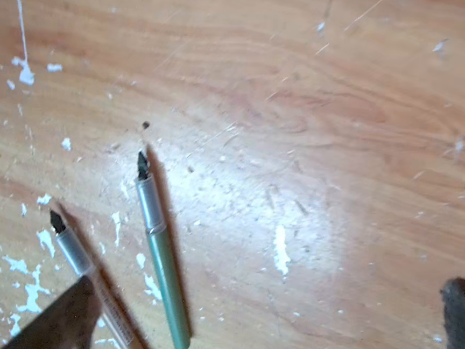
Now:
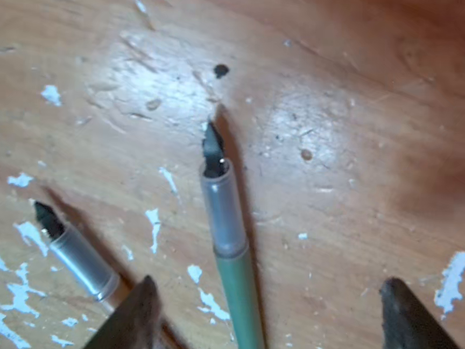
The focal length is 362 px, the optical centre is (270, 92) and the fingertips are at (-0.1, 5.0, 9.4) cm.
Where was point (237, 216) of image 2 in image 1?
[157, 207]
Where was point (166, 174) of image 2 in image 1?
[123, 187]
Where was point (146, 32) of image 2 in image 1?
[112, 108]
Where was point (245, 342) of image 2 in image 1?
[169, 306]
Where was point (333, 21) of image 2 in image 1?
[190, 98]
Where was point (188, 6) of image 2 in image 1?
[130, 94]
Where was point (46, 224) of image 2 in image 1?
[55, 226]
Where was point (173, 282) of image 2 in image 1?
[128, 269]
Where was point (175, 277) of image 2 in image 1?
[129, 264]
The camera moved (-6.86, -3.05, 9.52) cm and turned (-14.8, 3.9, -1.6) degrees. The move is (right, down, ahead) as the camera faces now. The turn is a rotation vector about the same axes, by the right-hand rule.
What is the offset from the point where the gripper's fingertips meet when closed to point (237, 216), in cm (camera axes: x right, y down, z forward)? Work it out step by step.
In image 1: (157, 207)
Lens distortion: small
With the camera's turn undone = (157, 207) rotated by (14.8, -3.9, 1.6) degrees = (133, 108)
Shift in y = 108 - 216 = -108 px
Pixels from centre = 108 - 92 = 16 px
Depth = (focal length · move down - pixels from centre · move ahead) / shift = (362 · (-3.05) - 16 · 9.52) / (-108) = (-1104.1 - 152.32) / (-108) = -1256.42 / (-108) = 11.6 cm
Right of the camera ≈ -1.1 cm
Down from the camera ≈ 3.7 cm
Offset = (right, down, depth) - fingertips = (-1.1, 3.7, 11.6) - (-0.1, 5.0, 9.4) = (-1.0, -1.3, 2.2) cm
Between the fingers? no
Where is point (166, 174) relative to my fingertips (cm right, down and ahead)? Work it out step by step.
In image 1: (123, 187)
Lens distortion: small
With the camera's turn undone = (123, 187) rotated by (14.8, -3.9, 1.6) degrees = (97, 88)
Shift in y = 88 - 174 = -86 px
Pixels from centre = 88 - 92 = -4 px
Depth = (focal length · move down - pixels from centre · move ahead) / shift = (362 · (-3.05) - (-4) · 9.52) / (-86) = (-1104.1 - (-38.08)) / (-86) = -1066.02 / (-86) = 12.4 cm
Right of the camera ≈ -3.5 cm
Down from the camera ≈ 2.6 cm
Offset = (right, down, depth) - fingertips = (-3.5, 2.6, 12.4) - (-0.1, 5.0, 9.4) = (-3.4, -2.4, 3.0) cm
Between the fingers? no
